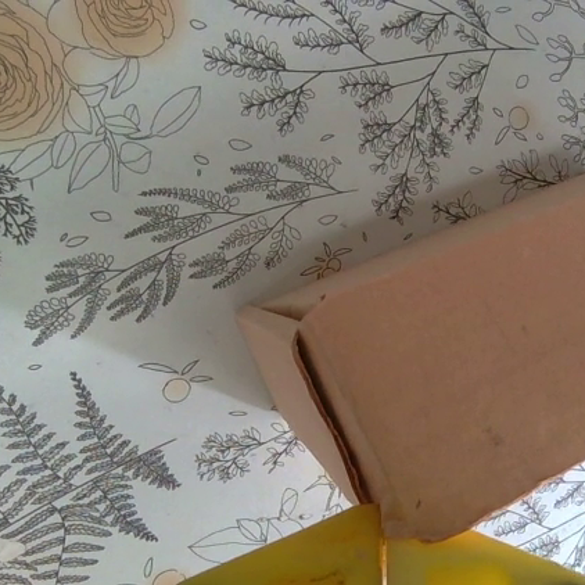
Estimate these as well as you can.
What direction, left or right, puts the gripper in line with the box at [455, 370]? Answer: right
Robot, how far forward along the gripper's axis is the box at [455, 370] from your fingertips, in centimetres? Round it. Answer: 1 cm
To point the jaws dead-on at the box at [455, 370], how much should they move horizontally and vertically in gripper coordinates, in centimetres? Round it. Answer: right by 1 cm / up by 3 cm
